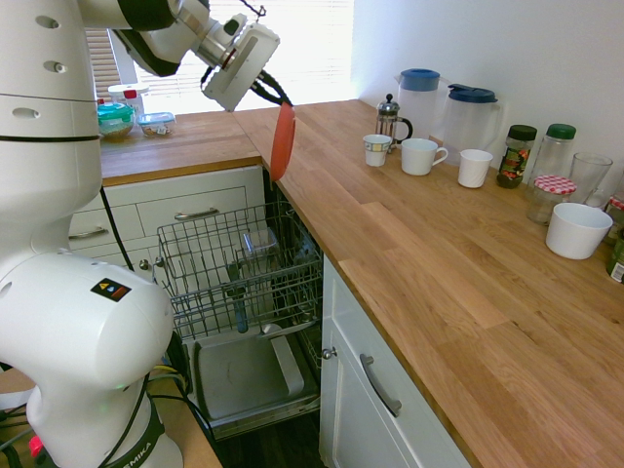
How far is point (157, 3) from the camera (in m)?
0.36
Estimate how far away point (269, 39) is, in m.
0.81
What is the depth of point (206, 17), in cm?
73.2
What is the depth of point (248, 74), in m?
0.85
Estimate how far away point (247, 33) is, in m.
0.80
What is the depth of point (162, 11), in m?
0.37
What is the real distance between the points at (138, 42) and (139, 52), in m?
0.04
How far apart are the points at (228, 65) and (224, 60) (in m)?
0.01
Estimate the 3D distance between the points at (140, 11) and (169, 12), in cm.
2.7
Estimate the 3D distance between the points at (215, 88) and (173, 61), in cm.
14.6
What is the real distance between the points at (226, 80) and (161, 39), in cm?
18.1
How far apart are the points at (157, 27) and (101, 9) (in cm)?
5.0
